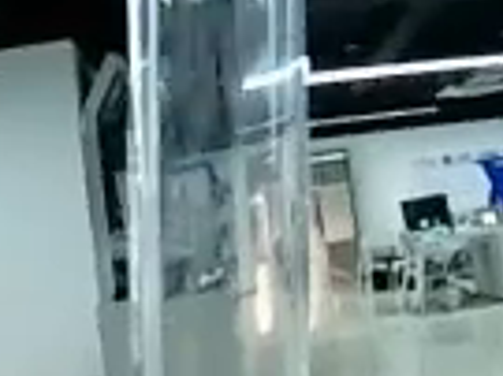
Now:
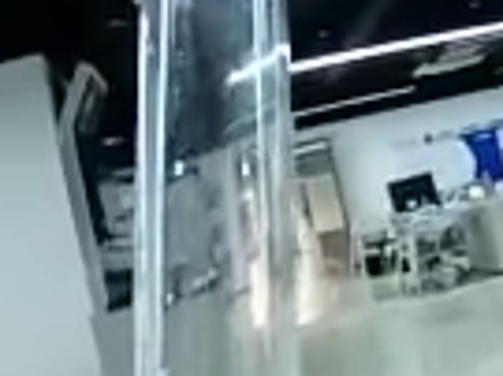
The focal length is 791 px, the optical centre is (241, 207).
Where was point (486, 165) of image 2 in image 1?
[501, 192]
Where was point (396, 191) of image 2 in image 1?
[409, 209]
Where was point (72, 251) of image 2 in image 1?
[84, 238]
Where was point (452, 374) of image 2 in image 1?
out of view
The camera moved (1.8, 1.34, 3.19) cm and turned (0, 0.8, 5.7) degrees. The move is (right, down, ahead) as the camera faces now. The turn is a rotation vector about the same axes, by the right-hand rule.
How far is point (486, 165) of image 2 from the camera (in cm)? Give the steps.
Same point in image 1: (501, 192)
Lens distortion: too large to triangulate
Depth by eye ~ 589.5 cm
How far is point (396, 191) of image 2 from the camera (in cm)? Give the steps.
Same point in image 1: (409, 209)
Lens distortion: small
Without the rotation = (409, 209) rotated by (0, -0.8, -5.7) degrees = (397, 193)
Shift in y = 193 - 191 = 2 px, too small to triangulate
Depth by eye ~ 589.1 cm
